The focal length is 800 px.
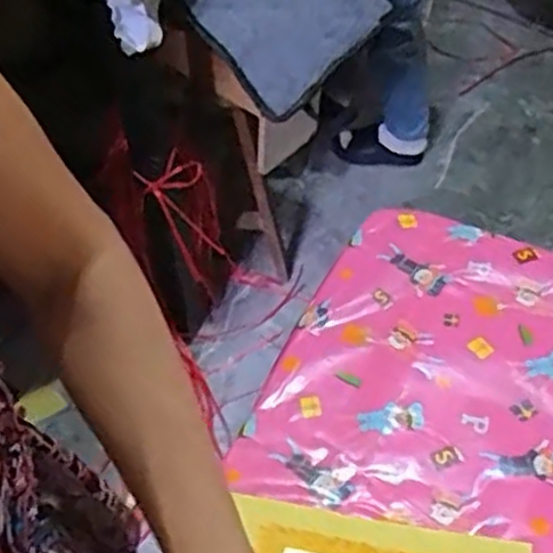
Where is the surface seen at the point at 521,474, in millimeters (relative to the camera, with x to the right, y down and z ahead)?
(205, 166, 660)

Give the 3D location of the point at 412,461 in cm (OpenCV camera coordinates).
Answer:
(11.6, 15.8, 67.6)

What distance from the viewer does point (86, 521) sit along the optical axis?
0.494m

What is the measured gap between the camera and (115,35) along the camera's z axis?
1131 millimetres

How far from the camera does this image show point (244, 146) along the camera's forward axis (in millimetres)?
1563

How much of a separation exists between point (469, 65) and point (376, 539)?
184.6 centimetres

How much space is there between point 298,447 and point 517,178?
4.679ft

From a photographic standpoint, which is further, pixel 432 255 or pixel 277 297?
pixel 277 297

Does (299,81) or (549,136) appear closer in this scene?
(299,81)

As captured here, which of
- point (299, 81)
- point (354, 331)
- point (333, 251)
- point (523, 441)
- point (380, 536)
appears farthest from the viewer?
point (333, 251)

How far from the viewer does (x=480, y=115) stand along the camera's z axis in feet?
6.863

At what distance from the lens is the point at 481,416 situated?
0.697 m

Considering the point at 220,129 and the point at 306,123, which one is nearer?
the point at 306,123

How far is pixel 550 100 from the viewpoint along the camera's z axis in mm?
2041

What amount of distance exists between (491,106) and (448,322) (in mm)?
1437

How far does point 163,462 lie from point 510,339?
17.43 inches

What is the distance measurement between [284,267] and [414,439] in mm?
1035

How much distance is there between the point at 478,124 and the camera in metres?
2.043

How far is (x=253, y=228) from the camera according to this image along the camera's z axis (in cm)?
166.7

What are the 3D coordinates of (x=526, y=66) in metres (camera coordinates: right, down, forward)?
(0.649, -0.541, 2.149)

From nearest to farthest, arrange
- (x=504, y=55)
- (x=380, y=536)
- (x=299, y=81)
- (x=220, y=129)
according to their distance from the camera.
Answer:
(x=380, y=536) → (x=299, y=81) → (x=220, y=129) → (x=504, y=55)

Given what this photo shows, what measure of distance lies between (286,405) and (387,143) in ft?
4.209

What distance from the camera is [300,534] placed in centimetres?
55.5
